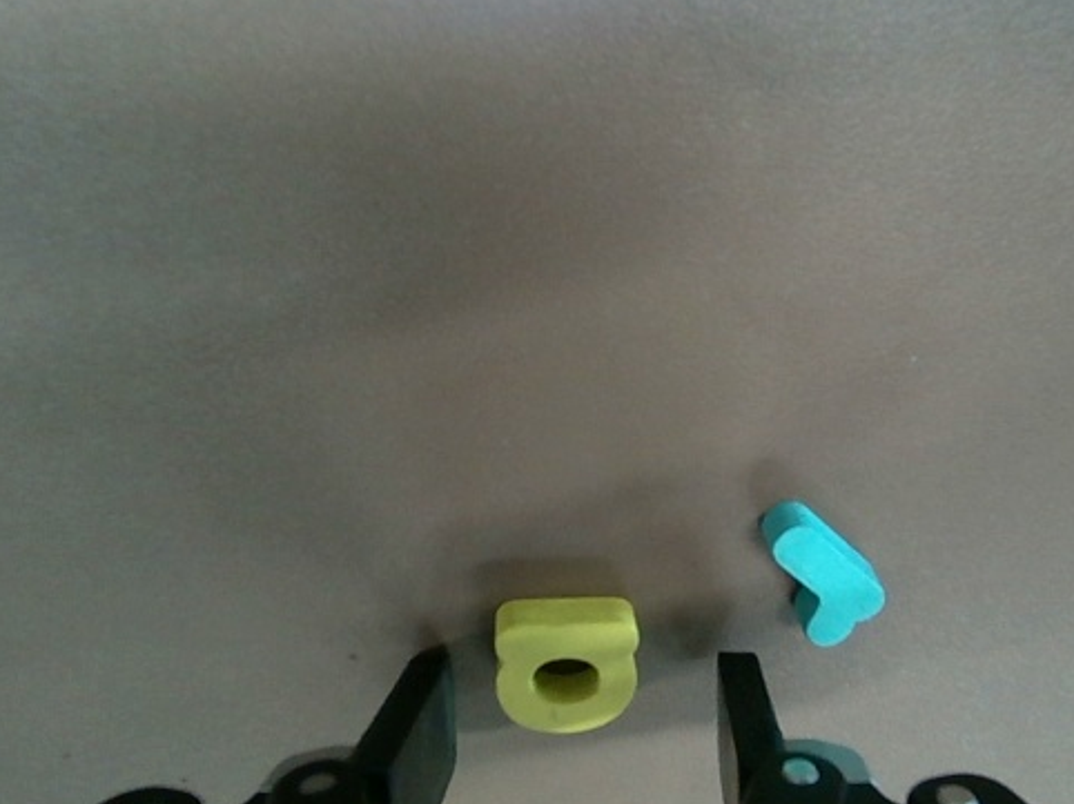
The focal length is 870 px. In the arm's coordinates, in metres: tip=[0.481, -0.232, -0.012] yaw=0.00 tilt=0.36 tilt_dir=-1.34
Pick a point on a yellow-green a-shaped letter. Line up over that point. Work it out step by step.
Yellow-green a-shaped letter: pixel (567, 664)
Going straight down, the gripper lands at: (585, 701)
Gap right in the picture ≈ -0.003 m
Gap up in the picture ≈ 0.014 m
Picture right, in the arm's axes = (cos(yaw), sin(yaw)) = (cos(0.00), sin(0.00)) = (1.000, 0.000)
Picture up, in the arm's axes = (-sin(yaw), cos(yaw)) = (0.000, 1.000)
Move = gap right * picture right + gap up * picture up = -0.003 * (1.000, 0.000) + 0.014 * (0.000, 1.000) = (-0.003, 0.014) m
Goal = tip + move = (0.481, -0.232) + (-0.003, 0.014) = (0.478, -0.218) m
Distance to move = sqrt((-0.003)^2 + 0.014^2) = 0.014 m
Already lined up (within 0.02 m)? 0.014 < 0.02, so yes
